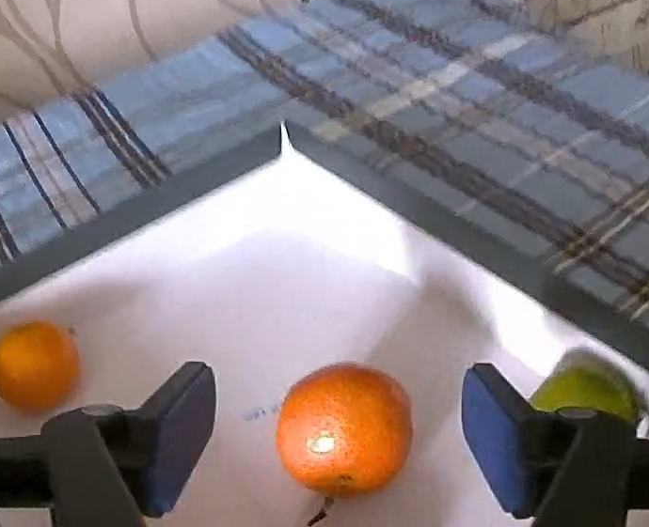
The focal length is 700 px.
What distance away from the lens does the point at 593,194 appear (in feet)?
0.989

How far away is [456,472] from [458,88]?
239mm

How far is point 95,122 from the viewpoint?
379mm

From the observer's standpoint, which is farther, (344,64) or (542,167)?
(344,64)

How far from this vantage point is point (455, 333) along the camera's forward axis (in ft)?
0.813

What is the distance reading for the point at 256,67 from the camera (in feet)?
1.362

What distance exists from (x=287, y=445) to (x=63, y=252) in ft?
0.415

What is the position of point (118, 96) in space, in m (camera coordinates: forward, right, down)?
(0.395, -0.122, -0.097)

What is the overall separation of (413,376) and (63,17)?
0.423 meters

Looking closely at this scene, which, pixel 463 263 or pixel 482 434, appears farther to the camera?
pixel 463 263

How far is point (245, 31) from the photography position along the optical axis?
44.0 cm

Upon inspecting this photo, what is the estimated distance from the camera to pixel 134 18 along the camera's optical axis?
0.539 meters

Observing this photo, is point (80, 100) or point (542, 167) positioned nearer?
point (542, 167)

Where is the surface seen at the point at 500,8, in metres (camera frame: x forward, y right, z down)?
(0.500, 0.134, -0.193)

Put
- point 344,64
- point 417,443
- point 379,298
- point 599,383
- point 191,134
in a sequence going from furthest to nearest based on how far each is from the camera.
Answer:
point 344,64 → point 191,134 → point 379,298 → point 417,443 → point 599,383

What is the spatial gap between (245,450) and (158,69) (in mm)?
280

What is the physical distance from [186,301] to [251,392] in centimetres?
5.4

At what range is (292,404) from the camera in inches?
7.48

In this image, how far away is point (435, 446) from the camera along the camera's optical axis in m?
0.213

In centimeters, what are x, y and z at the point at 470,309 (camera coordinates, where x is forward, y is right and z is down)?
(24.7, 5.2, 1.7)

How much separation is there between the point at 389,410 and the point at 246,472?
57 millimetres

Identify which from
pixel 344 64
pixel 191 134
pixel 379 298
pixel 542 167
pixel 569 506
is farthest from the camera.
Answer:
pixel 344 64

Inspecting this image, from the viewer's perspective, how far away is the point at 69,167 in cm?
36.0
